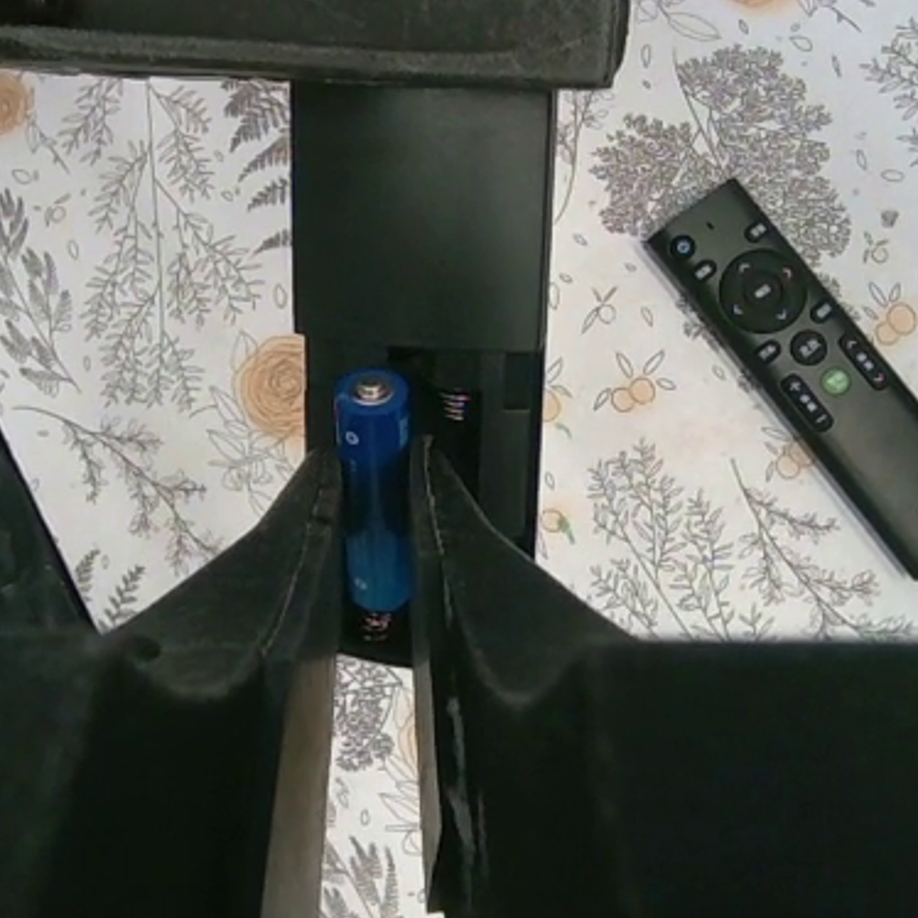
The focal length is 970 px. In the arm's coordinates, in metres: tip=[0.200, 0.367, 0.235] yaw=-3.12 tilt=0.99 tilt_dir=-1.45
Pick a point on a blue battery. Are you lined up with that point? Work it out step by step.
Blue battery: pixel (371, 396)
Going straight down, the gripper lands at: (377, 468)
Offset right in the image ≈ 0.002 m
Offset up in the image ≈ 0.010 m
Image right, in the arm's axes = (cos(yaw), sin(yaw)) = (cos(-3.12), sin(-3.12)) = (-1.000, -0.022)
Image up, in the arm's axes = (-sin(yaw), cos(yaw)) = (0.022, -1.000)
Move = offset right · image right + offset up · image up = 0.002 · (-1.000, -0.022) + 0.010 · (0.022, -1.000) = (-0.002, -0.010) m
Goal = tip + move = (0.200, 0.367) + (-0.002, -0.010) = (0.198, 0.357) m
Distance to move = √((-0.002)² + (-0.010)²) = 0.010 m
Lined up (within 0.02 m)? 0.010 < 0.02, so yes
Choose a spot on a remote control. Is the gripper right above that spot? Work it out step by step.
Remote control: pixel (791, 335)
Going straight down, the gripper lands at: (377, 468)
Offset right in the image ≈ 0.115 m
Offset up in the image ≈ 0.044 m
Image right, in the arm's axes = (cos(yaw), sin(yaw)) = (cos(-3.12), sin(-3.12)) = (-1.000, -0.022)
Image up, in the arm's axes = (-sin(yaw), cos(yaw)) = (0.022, -1.000)
Move = offset right · image right + offset up · image up = 0.115 · (-1.000, -0.022) + 0.044 · (0.022, -1.000) = (-0.114, -0.047) m
Goal = tip + move = (0.200, 0.367) + (-0.114, -0.047) = (0.086, 0.320) m
Distance to move = √((-0.114)² + (-0.047)²) = 0.123 m
Lined up (within 0.02 m)? 0.123 ≥ 0.02, so no
